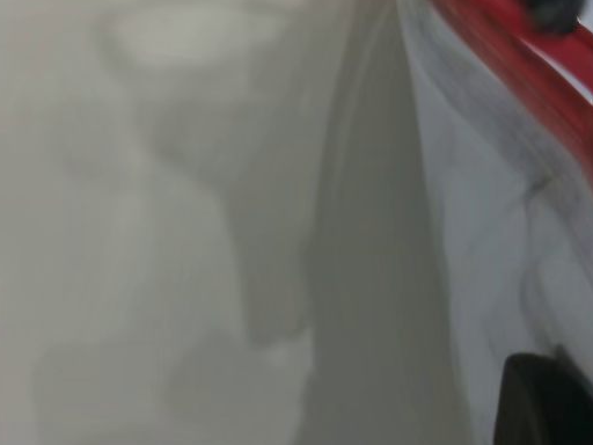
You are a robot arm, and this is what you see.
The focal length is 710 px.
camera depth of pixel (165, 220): 25.0 centimeters
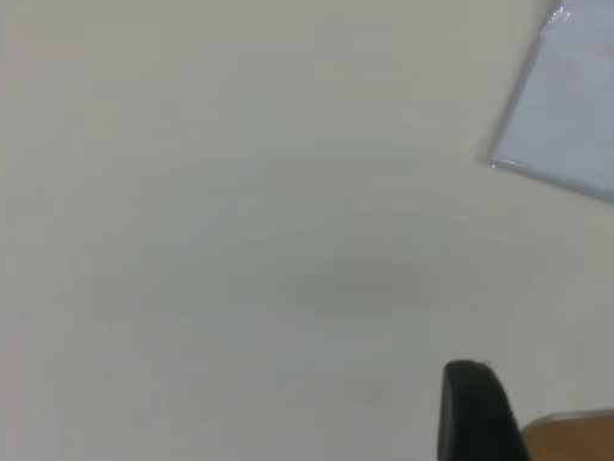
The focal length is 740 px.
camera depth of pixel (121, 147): 57.2 centimeters
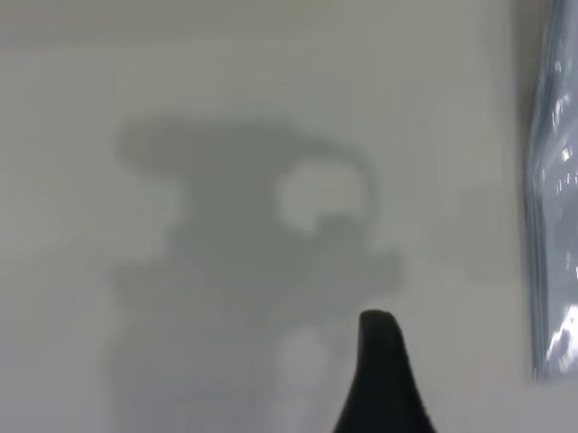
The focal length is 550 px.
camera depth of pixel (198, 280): 31.6 centimeters
